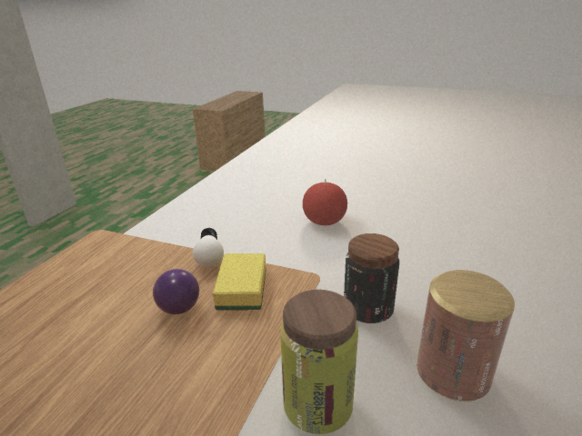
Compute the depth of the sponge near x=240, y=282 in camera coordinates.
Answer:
53.9 cm
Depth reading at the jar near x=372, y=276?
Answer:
46.9 cm
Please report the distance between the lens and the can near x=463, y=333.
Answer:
36.8 cm
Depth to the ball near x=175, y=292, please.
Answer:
49.7 cm
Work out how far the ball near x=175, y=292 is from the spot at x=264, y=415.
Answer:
18.0 cm
